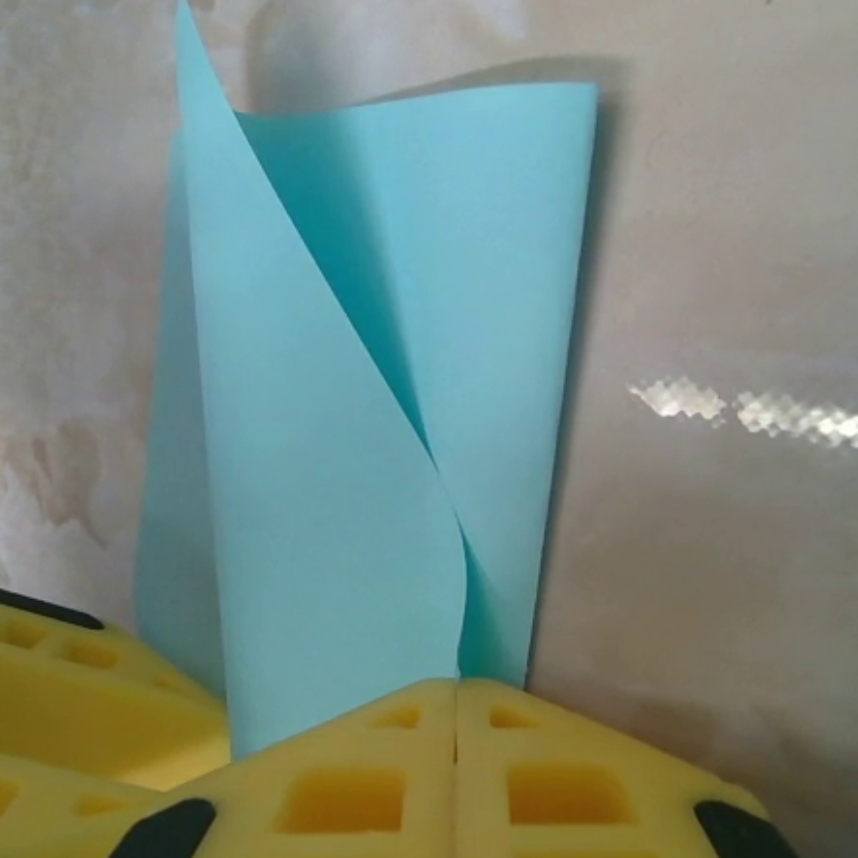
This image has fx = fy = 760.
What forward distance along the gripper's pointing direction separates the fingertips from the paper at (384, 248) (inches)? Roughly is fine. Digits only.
1
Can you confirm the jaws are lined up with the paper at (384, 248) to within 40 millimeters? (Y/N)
N
